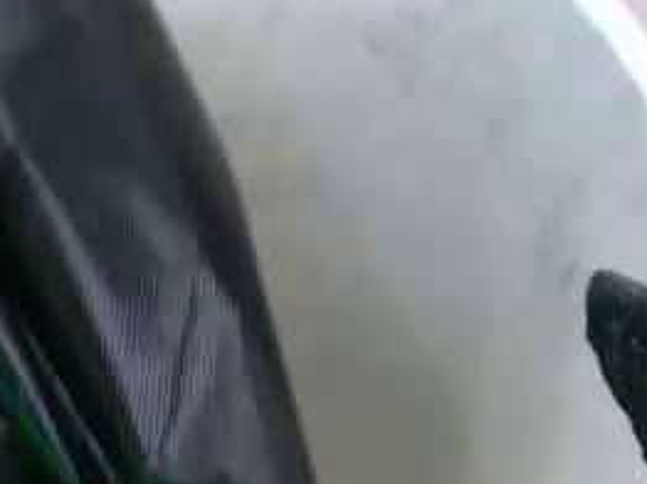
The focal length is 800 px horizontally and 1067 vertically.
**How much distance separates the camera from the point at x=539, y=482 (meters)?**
0.312

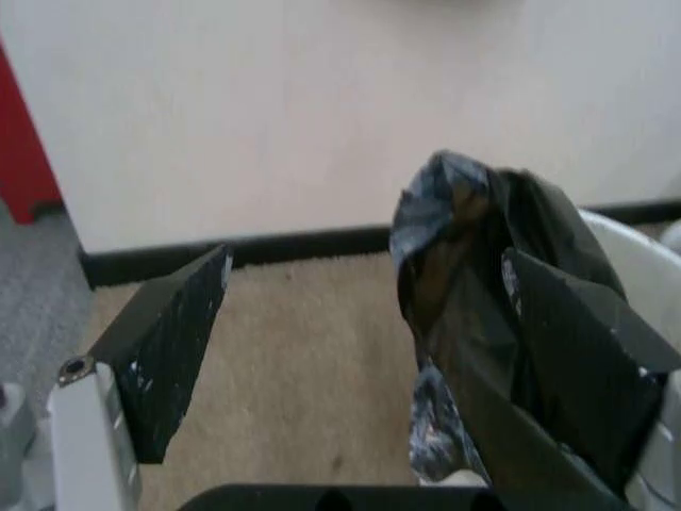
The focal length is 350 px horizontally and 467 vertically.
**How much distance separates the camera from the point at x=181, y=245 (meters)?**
0.609

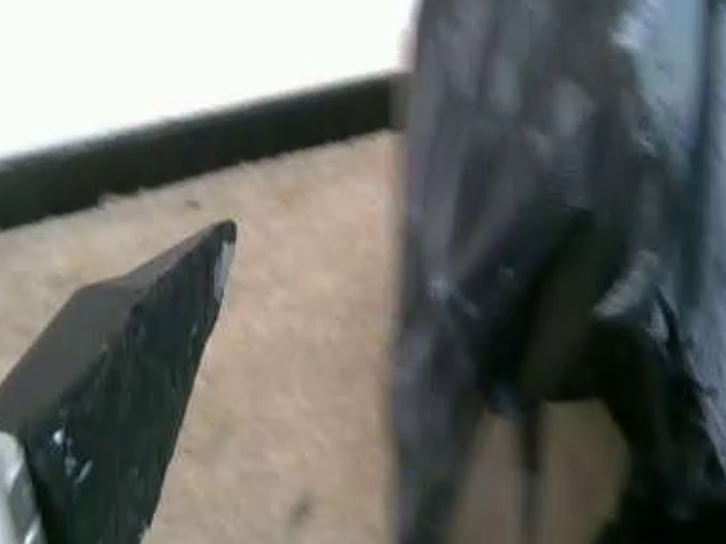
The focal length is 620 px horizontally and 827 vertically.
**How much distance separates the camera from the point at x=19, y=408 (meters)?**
0.082

